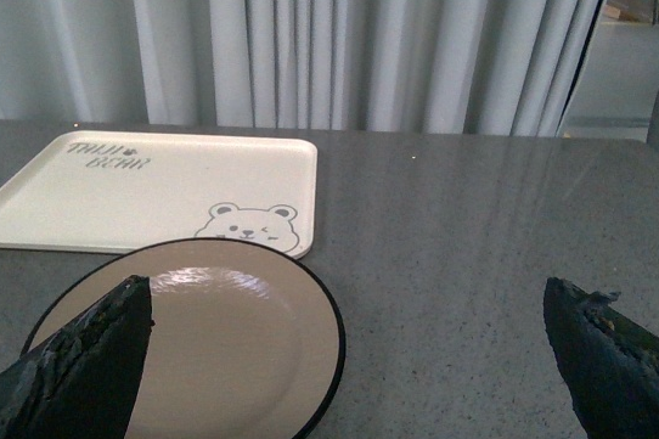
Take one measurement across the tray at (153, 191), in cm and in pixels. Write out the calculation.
True size ~ 37.3 cm
Edge pixels: (0, 188), (315, 200)
Size in pixels = sqrt((315 - 0)**2 + (200 - 188)**2) = 315 px
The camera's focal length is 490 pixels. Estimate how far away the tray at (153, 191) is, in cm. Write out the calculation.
Distance from the camera = focal length * true size / size in pixels = 490 * 37.3 / 315 = 58.0 cm
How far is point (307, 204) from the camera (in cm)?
56.2
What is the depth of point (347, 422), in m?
0.329
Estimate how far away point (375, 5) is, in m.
0.675
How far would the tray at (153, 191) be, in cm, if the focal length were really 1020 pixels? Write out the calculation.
Distance from the camera = focal length * true size / size in pixels = 1020 * 37.3 / 315 = 120.8 cm
